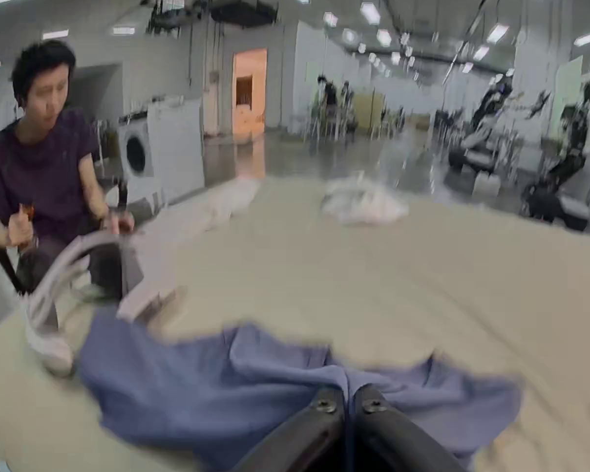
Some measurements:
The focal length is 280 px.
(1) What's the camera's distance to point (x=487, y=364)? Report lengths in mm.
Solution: Approx. 277 millimetres.
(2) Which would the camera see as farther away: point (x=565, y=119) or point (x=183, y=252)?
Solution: Point (x=565, y=119).
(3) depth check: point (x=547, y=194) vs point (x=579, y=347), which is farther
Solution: Point (x=547, y=194).
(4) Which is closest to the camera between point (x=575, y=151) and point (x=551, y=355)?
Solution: Point (x=551, y=355).
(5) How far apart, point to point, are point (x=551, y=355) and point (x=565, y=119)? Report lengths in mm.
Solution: Approx. 2905 millimetres.
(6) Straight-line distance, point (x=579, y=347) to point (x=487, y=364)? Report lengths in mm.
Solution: Approx. 209 millimetres.
